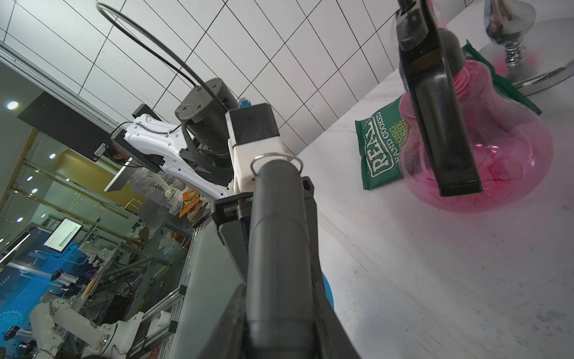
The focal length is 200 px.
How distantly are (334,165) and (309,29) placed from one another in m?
0.371

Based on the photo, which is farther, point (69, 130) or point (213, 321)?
point (69, 130)

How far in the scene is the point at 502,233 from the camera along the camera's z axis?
25.0 centimetres

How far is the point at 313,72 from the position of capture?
63.6cm

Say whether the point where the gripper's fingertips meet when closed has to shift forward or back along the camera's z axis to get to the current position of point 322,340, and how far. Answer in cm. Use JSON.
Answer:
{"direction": "back", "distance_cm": 3.0}

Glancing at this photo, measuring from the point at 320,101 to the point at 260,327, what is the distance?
0.704 metres

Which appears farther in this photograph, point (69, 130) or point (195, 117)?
point (69, 130)

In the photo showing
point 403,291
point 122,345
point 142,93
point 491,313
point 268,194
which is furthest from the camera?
point 122,345

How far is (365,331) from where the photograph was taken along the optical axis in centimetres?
29.3

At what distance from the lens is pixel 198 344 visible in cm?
53.7

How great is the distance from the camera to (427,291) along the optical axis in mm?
270

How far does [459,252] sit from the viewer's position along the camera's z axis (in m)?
0.269

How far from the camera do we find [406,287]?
289 millimetres

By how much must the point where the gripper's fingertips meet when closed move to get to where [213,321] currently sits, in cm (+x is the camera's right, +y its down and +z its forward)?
(-17.6, 30.8, 44.9)

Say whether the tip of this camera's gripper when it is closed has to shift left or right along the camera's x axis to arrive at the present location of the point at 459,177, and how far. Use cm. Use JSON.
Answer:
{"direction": "right", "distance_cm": 15.4}

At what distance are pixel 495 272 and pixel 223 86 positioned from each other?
38.6cm

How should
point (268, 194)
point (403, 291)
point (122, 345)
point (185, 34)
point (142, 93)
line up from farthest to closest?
1. point (122, 345)
2. point (142, 93)
3. point (185, 34)
4. point (403, 291)
5. point (268, 194)

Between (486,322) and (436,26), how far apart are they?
287 mm

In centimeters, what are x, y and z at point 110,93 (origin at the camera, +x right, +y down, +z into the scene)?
(-50.1, -24.0, 59.5)

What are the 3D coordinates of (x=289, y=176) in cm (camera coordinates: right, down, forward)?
(0.6, -0.2, 10.4)

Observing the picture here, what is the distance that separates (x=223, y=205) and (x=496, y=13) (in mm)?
465

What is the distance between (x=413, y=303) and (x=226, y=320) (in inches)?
12.11

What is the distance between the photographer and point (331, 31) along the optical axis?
582 millimetres

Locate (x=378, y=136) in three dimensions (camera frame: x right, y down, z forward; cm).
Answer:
(21.7, -8.7, 43.6)

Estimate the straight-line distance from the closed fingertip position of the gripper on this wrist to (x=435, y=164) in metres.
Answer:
0.173

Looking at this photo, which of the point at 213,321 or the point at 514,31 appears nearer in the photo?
the point at 514,31

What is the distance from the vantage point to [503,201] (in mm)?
262
